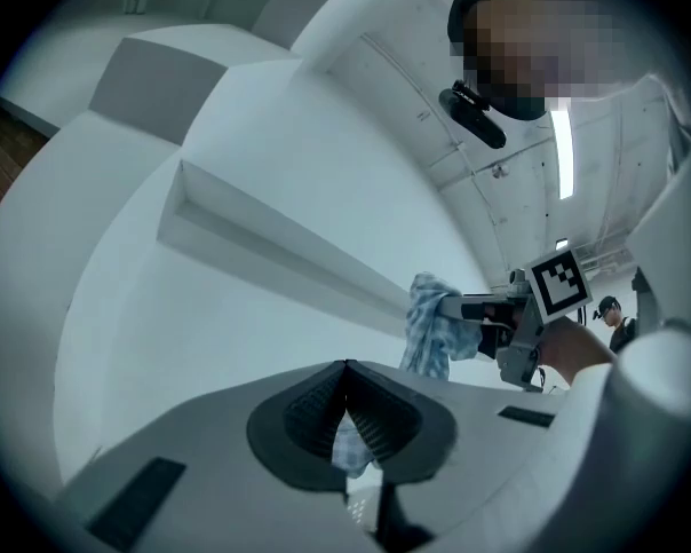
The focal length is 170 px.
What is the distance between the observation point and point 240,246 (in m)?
0.444

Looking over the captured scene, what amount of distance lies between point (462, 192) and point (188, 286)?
8.094 feet

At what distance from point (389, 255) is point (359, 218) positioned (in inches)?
7.06

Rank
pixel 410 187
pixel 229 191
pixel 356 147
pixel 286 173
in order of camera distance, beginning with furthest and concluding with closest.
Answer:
pixel 410 187 → pixel 356 147 → pixel 286 173 → pixel 229 191

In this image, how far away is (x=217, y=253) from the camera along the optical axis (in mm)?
399

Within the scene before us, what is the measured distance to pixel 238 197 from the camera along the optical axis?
34.7 cm

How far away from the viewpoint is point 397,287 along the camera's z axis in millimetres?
650

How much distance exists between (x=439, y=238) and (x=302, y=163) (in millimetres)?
1094

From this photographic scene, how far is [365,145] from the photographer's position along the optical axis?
2.652ft

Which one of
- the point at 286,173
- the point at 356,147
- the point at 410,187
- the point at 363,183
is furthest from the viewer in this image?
the point at 410,187

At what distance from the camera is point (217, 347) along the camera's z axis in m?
0.346

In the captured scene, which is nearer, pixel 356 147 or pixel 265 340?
pixel 265 340

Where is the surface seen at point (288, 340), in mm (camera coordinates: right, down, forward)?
(-164, 187, 471)

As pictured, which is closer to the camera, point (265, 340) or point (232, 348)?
point (232, 348)

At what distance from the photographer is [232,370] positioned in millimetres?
353

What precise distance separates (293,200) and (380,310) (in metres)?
0.570

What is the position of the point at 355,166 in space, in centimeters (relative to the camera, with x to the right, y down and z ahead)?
(4.3, -46.6, 66.1)

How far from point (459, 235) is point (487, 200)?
607mm

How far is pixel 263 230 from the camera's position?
456 millimetres

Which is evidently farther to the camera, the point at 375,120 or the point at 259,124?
the point at 375,120

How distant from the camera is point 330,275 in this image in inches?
24.69

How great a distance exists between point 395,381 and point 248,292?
460mm

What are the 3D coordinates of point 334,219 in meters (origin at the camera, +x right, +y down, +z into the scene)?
(-0.031, -0.169, 0.493)
